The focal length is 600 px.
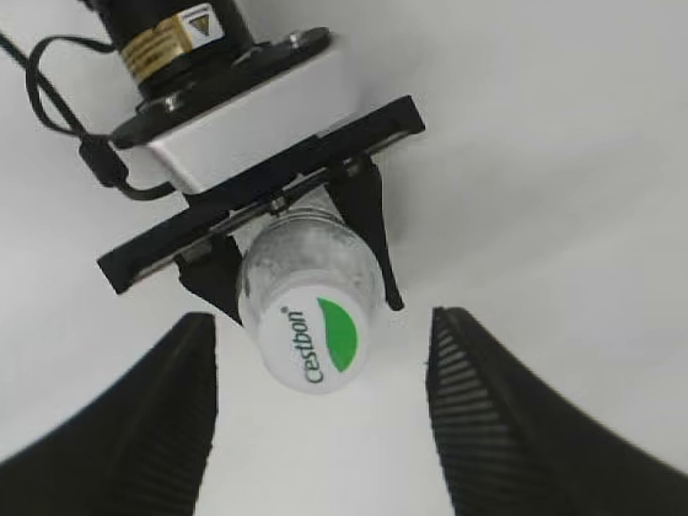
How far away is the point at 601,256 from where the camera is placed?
12.95 inches

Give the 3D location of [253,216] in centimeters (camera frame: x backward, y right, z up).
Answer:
(-24.8, -3.7, 1.7)

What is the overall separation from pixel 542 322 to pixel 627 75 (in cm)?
14.0

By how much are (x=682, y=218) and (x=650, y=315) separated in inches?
2.14

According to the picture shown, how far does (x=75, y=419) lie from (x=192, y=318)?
3.3 cm

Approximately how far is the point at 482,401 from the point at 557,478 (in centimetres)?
2.3

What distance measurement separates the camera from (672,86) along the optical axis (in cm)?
32.2

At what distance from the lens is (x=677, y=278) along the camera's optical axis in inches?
12.92

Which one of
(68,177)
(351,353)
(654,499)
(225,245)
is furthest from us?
(68,177)

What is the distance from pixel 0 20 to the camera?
0.32 m

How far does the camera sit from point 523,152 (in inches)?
12.90

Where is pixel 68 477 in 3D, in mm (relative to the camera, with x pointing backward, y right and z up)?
(-68, -31, -24)

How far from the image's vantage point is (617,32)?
1.057 ft

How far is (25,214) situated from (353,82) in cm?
23.4

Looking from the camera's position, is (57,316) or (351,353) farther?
(57,316)

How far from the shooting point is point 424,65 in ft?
1.07

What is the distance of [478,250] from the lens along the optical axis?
33.1 cm

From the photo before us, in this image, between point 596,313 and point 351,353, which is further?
point 596,313

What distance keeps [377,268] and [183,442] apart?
0.14 metres

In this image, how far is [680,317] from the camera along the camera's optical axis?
329 mm

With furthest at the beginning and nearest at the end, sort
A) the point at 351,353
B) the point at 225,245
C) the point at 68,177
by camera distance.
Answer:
1. the point at 68,177
2. the point at 225,245
3. the point at 351,353

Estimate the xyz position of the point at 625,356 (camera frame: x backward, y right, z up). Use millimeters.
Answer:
(-331, 150, -52)

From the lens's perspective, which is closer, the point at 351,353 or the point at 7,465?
the point at 7,465
